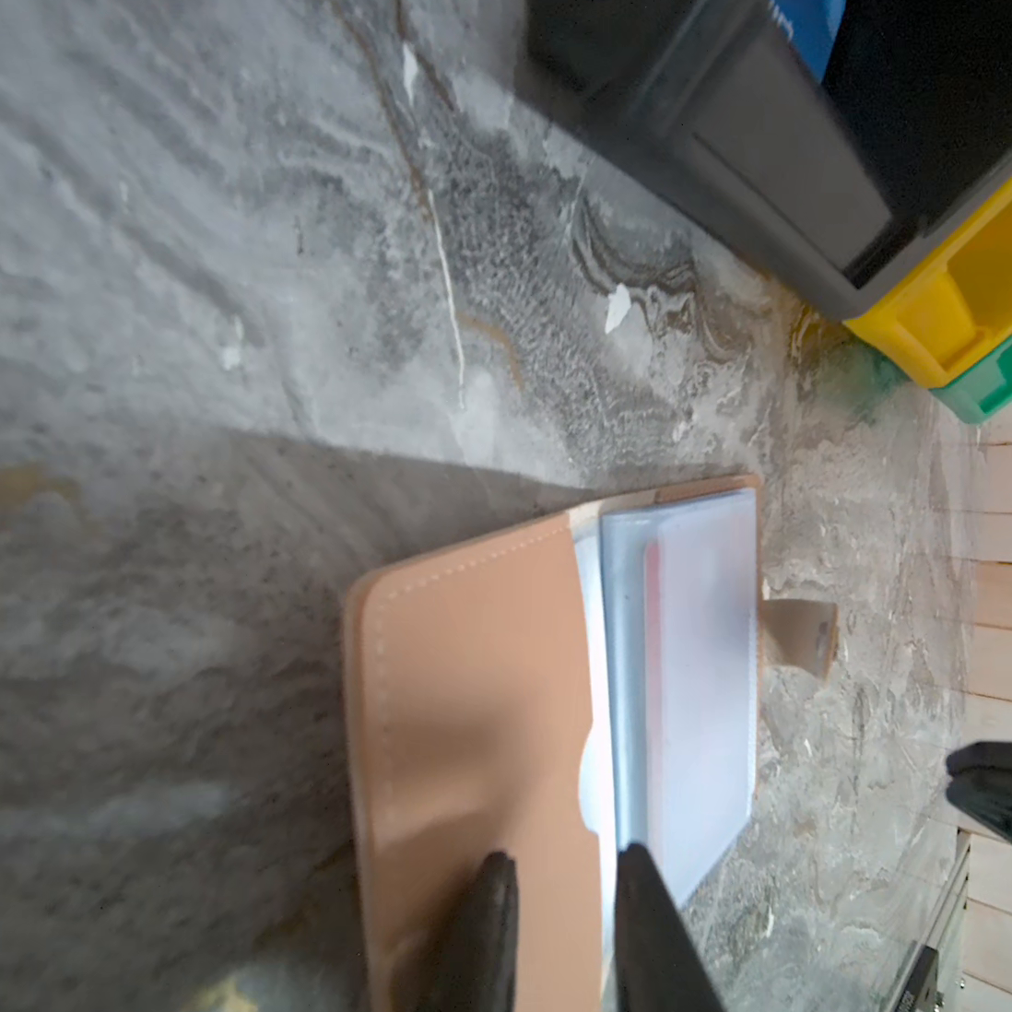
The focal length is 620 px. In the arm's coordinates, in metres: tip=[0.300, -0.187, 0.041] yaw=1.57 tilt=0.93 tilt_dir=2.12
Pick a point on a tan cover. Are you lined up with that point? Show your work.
Tan cover: pixel (474, 688)
Spot straight below the gripper: (432, 823)
Gap right in the image ≈ -0.005 m, ignoring height (the point only appears right of the landing spot because of the viewpoint)
Gap up in the image ≈ 0.027 m
Image right, in the arm's axes = (cos(yaw), sin(yaw)) = (cos(1.57), sin(1.57)) = (0.001, 1.000)
Image up, in the arm's axes = (-sin(yaw), cos(yaw)) = (-1.000, 0.001)
Move = gap right × image right + gap up × image up = -0.005 × (0.001, 1.000) + 0.027 × (-1.000, 0.001) = (-0.027, -0.005) m
Target = tip + move = (0.300, -0.187) + (-0.027, -0.005) = (0.273, -0.192) m
Length of the move = √((-0.027)² + (-0.005)²) = 0.027 m
Lined up (within 0.02 m)? 0.027 ≥ 0.02, so no
